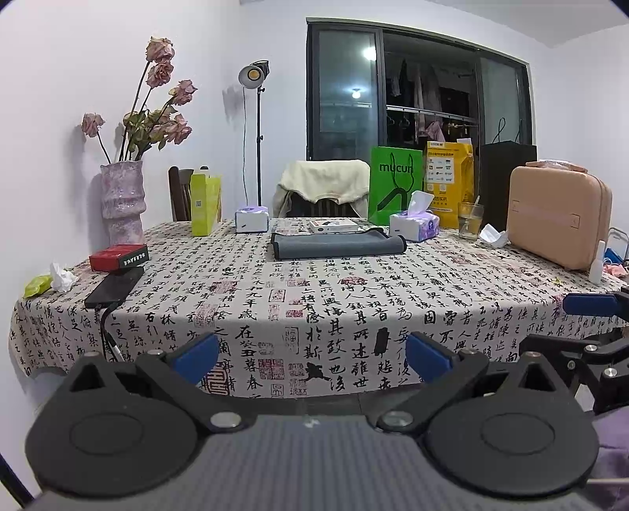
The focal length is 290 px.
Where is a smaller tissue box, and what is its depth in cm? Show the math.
Position in the image: (252, 220)
Edge pixels: (235, 220), (269, 219)
Span in the image = sqrt((269 - 235)^2 + (220 - 219)^2) = 34 px
True span ≈ 10.1 cm
Depth = focal length * true span / span in the image = 290 * 10.1 / 34 = 86.1 cm
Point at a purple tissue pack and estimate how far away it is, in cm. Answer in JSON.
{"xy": [415, 226], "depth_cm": 73.4}
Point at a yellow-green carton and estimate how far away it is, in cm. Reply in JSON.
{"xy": [205, 203], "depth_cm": 79.4}
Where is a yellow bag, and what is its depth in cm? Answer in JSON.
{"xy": [448, 181], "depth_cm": 92.0}
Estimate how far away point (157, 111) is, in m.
0.685
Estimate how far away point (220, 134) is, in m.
1.804
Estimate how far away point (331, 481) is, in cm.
4.1
